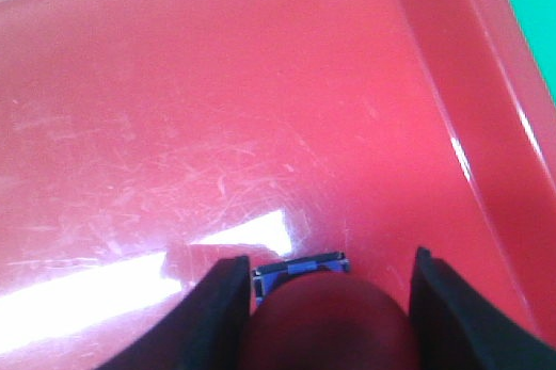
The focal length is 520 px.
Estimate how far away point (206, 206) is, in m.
0.17
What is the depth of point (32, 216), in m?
0.17
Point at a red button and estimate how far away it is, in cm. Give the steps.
Position in the image: (331, 360)
Edges: (239, 362), (418, 362)
Apparent size = 418 - 239 = 179 px
Actual size ≈ 3.6 cm
Depth = focal length · actual size / apparent size = 520 · 3.6 / 179 = 10.5 cm
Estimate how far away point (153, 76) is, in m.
0.18
